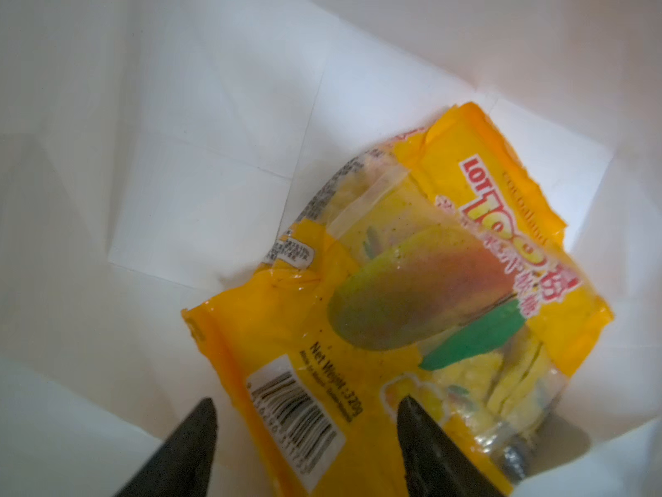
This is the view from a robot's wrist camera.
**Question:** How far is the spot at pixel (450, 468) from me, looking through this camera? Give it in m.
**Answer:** I'd say 0.065 meters.

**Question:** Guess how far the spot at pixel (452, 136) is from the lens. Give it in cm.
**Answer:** About 14.7 centimeters from the camera.

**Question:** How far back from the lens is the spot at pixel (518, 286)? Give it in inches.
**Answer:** It's roughly 5.6 inches from the lens.

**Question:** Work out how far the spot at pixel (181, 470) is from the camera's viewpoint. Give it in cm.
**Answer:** It's about 6.4 centimeters away.

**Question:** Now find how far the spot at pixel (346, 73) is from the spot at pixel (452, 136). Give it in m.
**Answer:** That's roughly 0.062 meters.

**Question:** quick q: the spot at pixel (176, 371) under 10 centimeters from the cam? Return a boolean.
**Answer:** false

